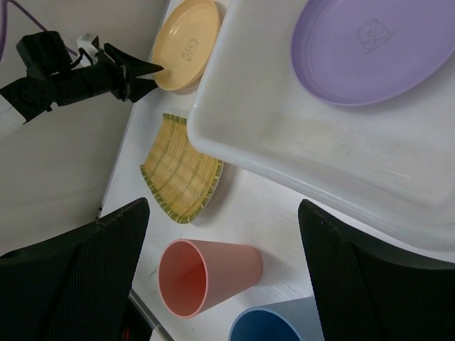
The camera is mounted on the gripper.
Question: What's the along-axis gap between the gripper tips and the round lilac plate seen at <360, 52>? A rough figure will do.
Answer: Roughly 26 cm ahead of the tips.

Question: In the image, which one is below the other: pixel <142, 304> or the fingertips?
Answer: Pixel <142, 304> appears below the fingertips in the image.

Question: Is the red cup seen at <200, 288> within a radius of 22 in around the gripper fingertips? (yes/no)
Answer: Yes.

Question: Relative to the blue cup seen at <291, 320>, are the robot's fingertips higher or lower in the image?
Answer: The robot's fingertips are higher in the image.

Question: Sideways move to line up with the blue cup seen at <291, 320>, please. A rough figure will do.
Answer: Best guess: 6 cm right.

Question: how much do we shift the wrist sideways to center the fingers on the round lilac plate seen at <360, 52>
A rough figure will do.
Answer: For the round lilac plate seen at <360, 52>: 17 cm right.

